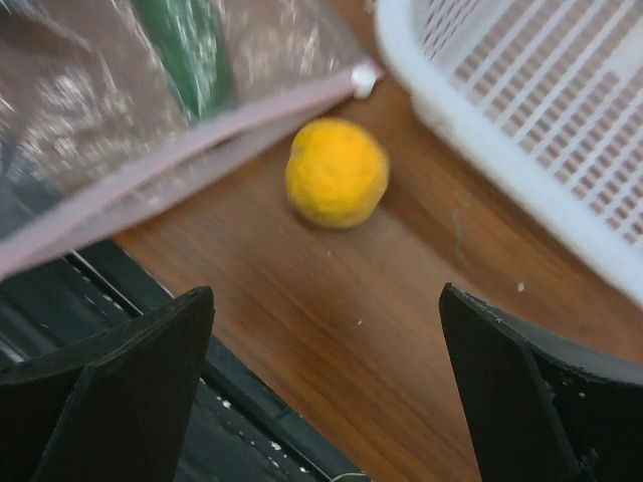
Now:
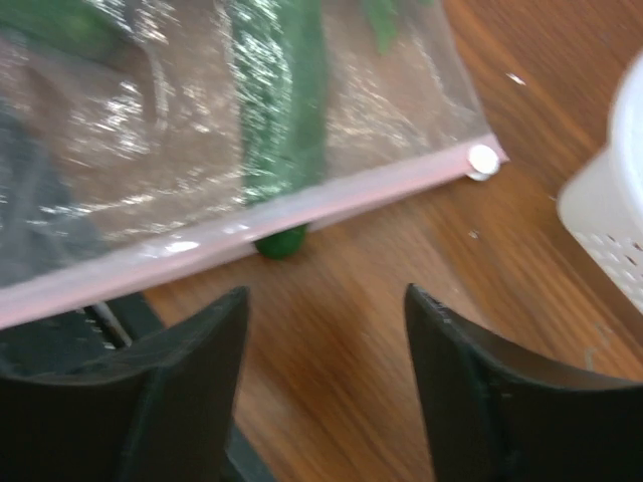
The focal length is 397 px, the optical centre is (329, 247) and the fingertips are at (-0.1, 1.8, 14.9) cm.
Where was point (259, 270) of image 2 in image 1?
[203, 204]
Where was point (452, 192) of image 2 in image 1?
[345, 112]
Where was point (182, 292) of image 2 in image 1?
[146, 234]
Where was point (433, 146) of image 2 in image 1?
[323, 73]
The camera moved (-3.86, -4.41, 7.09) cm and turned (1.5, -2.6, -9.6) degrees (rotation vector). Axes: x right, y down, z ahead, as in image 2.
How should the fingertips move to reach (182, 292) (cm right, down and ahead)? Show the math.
Match in image 1: (146, 234)
Lens distortion: small
Corrected for the turn = (146, 234) rotated by (-1.5, 2.6, 9.6) degrees = (171, 216)
Disparity in y = 216 - 292 = -76 px
Pixels from centre = 216 - 247 = -31 px
Depth = (focal length × move down - pixels from centre × move ahead) / disparity = (397 × (-4.41) - (-31) × 7.09) / (-76) = (-1750.77 - (-219.79)) / (-76) = -1530.98 / (-76) = 20.1 cm
Right of the camera = (x - centre x) × depth / focal length = (182 - 329) × 20.1 / 397 = -7.4 cm
Down from the camera = (y - centre y) × depth / focal length = (292 - 247) × 20.1 / 397 = 2.3 cm
From the fingertips = (right, down, depth) - fingertips = (-7.4, 2.3, 20.1) - (-0.1, 1.8, 14.9) = (-7.3, 0.5, 5.2) cm
Between the fingers? no
